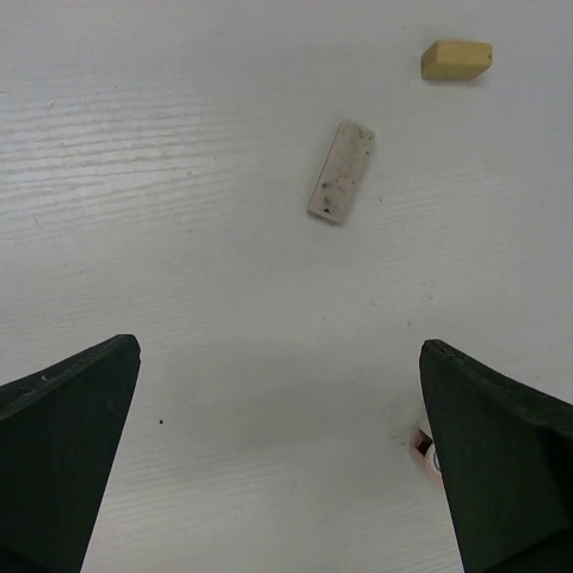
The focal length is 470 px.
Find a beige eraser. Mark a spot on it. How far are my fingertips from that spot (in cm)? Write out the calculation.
Where the fingertips would meet: at (276, 346), depth ≈ 14.9 cm
Beige eraser: at (456, 60), depth ≈ 24.8 cm
Ahead = object depth - fingertip depth = 24.8 - 14.9 = 9.9 cm
Right of the fingertips ≈ 9.3 cm
Down from the fingertips ≈ -14.2 cm
Straight-line distance = sqrt(ahead^2 + right^2 + down^2) = sqrt(9.9^2 + 9.3^2 + (-14.2)^2) = 19.7 cm
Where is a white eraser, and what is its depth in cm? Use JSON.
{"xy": [342, 172], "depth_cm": 25.3}
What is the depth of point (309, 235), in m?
0.263
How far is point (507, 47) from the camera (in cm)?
27.3
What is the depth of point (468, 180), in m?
0.275
